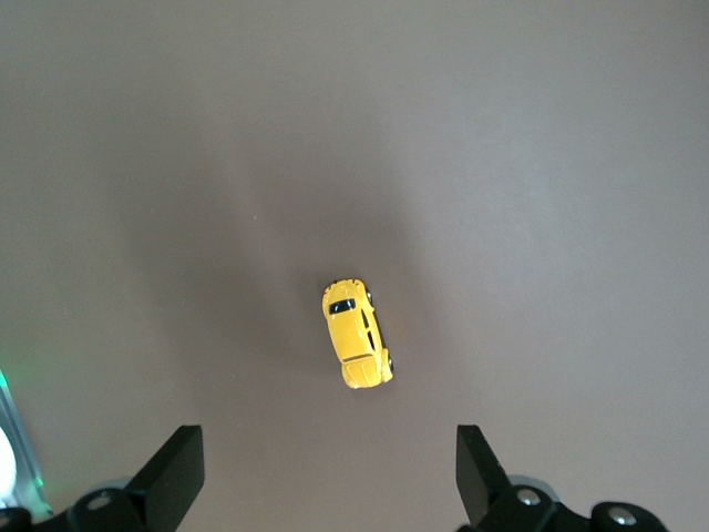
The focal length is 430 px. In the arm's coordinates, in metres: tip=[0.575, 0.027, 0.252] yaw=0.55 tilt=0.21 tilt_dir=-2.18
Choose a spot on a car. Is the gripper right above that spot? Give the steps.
Car: pixel (357, 335)
Where the gripper would land: (399, 289)
Gap right in the picture ≈ -0.033 m
Gap up in the picture ≈ -0.033 m
Picture right, in the arm's axes = (cos(yaw), sin(yaw)) = (cos(0.55), sin(0.55)) = (0.853, 0.523)
Picture up, in the arm's axes = (-sin(yaw), cos(yaw)) = (-0.523, 0.853)
Move = gap right × picture right + gap up × picture up = -0.033 × (0.853, 0.523) + (-0.033) × (-0.523, 0.853) = (-0.011, -0.045) m
New position = tip + move = (0.575, 0.027) + (-0.011, -0.045) = (0.564, -0.018) m
Distance to move = √((-0.011)² + (-0.045)²) = 0.046 m
Lined up (within 0.02 m)? 0.046 ≥ 0.02, so no
